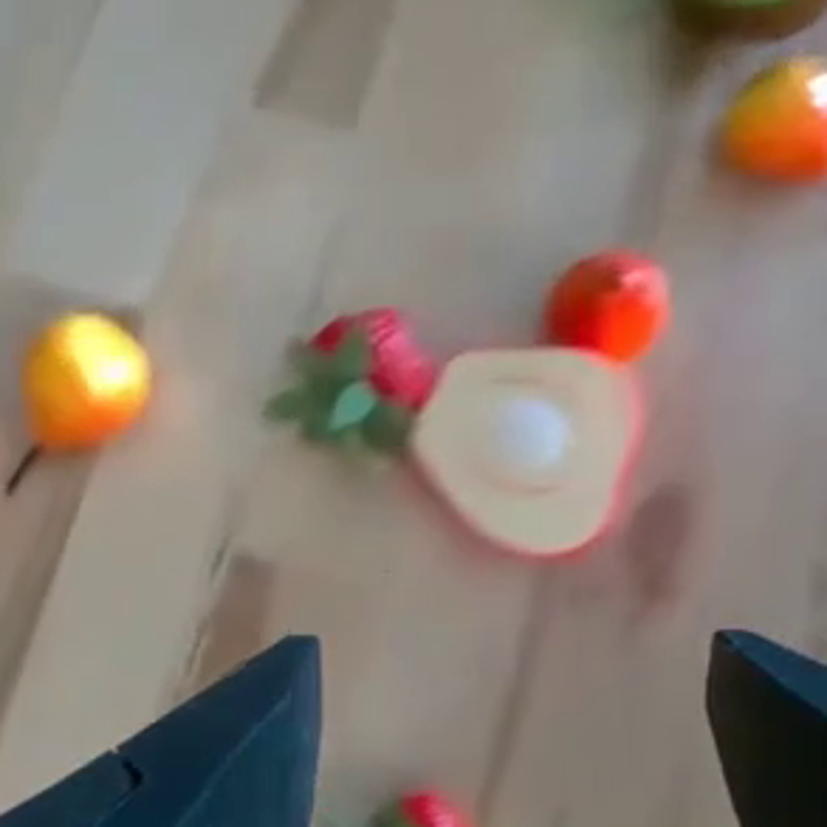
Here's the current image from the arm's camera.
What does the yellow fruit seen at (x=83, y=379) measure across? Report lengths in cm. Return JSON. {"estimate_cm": 3.1}
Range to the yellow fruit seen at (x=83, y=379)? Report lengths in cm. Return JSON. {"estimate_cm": 22.4}
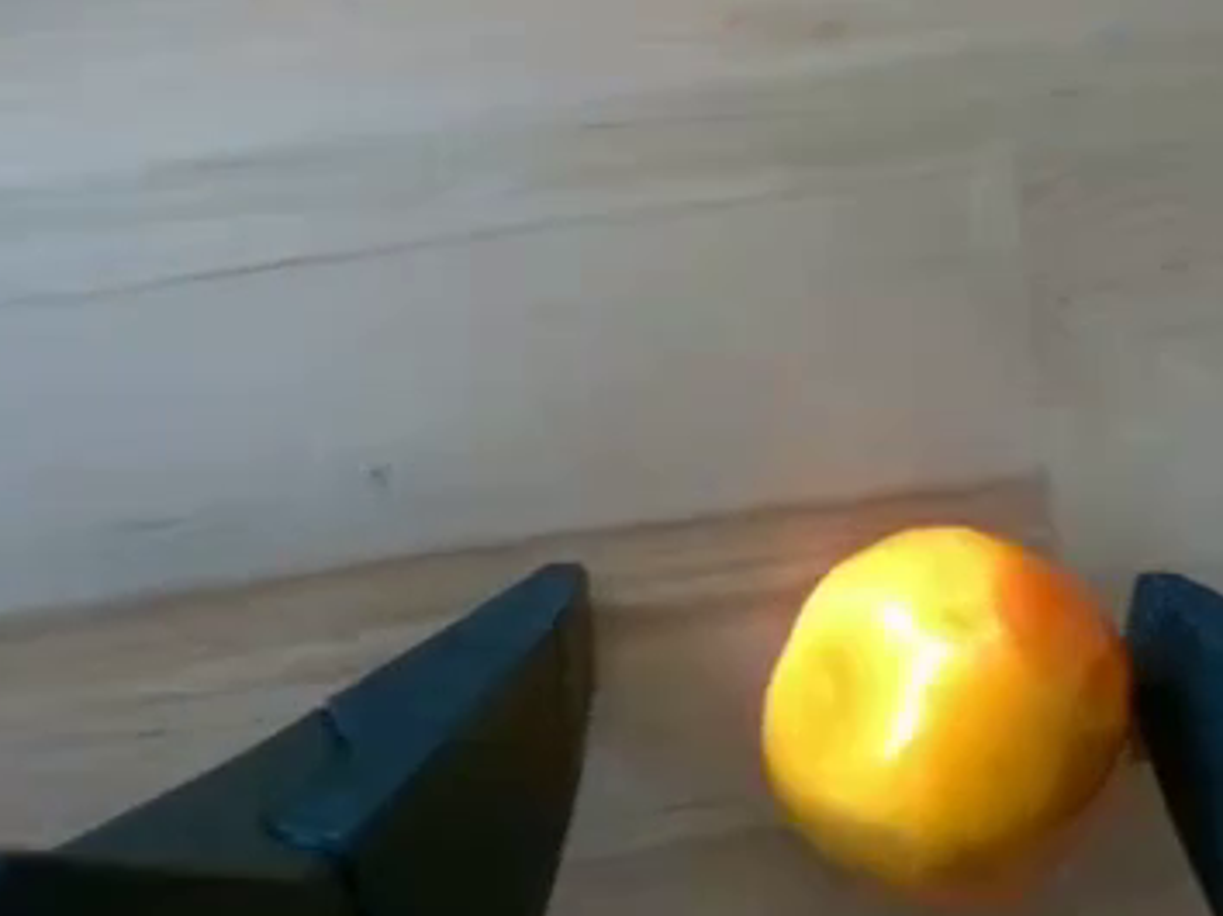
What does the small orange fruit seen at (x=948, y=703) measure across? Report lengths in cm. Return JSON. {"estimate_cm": 2.8}
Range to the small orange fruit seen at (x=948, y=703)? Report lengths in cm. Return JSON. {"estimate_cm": 8.9}
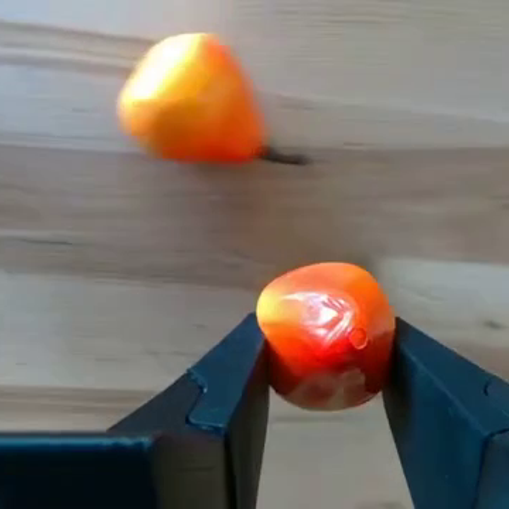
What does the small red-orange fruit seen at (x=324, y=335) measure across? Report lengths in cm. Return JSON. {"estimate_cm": 2.5}
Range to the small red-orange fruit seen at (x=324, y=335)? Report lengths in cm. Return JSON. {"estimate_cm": 7.8}
